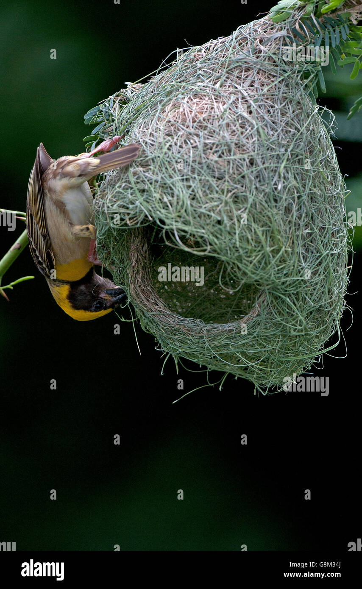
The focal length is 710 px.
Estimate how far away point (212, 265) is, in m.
0.440
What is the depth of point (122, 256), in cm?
38.6
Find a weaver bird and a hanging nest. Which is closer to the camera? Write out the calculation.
Weaver bird: pixel (71, 228), depth ~ 40.5 cm
Hanging nest: pixel (230, 209), depth ~ 33.6 cm
Depths: 33.6 < 40.5
Answer: hanging nest
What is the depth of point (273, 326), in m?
0.366
